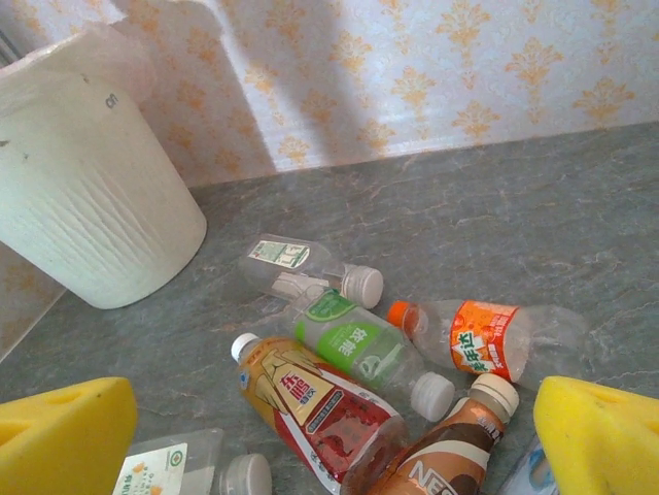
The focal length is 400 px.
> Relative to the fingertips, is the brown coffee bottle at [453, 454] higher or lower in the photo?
Lower.
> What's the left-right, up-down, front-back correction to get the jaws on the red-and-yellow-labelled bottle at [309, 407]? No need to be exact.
18 millimeters to the left, then 156 millimeters down, then 137 millimeters forward.
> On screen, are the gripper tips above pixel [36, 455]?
Yes.
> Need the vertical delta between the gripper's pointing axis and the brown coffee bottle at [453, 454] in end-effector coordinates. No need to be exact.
154 millimeters down.
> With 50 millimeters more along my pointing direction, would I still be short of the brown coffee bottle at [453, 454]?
Yes.
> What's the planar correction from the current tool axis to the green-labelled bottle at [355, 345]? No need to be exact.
17 millimeters to the right, then 141 millimeters down.
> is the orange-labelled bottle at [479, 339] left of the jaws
No.
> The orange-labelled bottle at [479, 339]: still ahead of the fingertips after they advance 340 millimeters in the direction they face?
No.
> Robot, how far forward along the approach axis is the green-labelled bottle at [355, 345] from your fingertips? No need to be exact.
185 millimeters.
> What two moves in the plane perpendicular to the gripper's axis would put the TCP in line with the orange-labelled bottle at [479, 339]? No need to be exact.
105 millimeters to the right, then 117 millimeters down.
